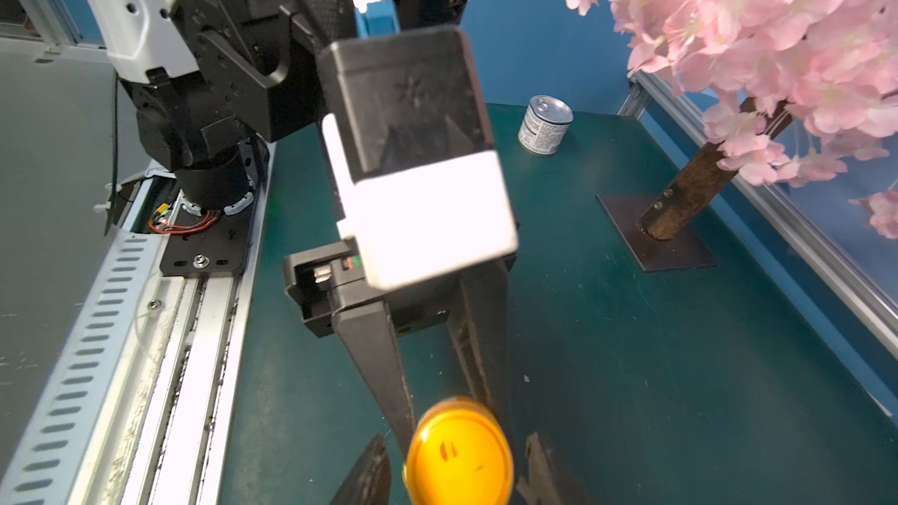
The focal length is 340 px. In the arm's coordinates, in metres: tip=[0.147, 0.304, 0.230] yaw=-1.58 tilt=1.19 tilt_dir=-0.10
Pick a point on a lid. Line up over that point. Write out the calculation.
Lid: pixel (457, 466)
Going straight down, the gripper lands at: (448, 465)
Gap right in the image ≈ 0.003 m
Gap up in the image ≈ 0.000 m
Image right, in the arm's axes = (cos(yaw), sin(yaw)) = (cos(-1.58), sin(-1.58)) = (-0.009, -1.000)
Image up, in the arm's axes = (-sin(yaw), cos(yaw)) = (1.000, -0.009)
Move = gap right × image right + gap up × image up = 0.003 × (-0.009, -1.000) + 0.000 × (1.000, -0.009) = (0.000, -0.003) m
New position = tip + move = (0.147, 0.304) + (0.000, -0.003) = (0.147, 0.301) m
Length of the move = √(0.000² + (-0.003)²) = 0.003 m
Lined up before moving (within 0.02 m)? 0.003 < 0.02, so yes
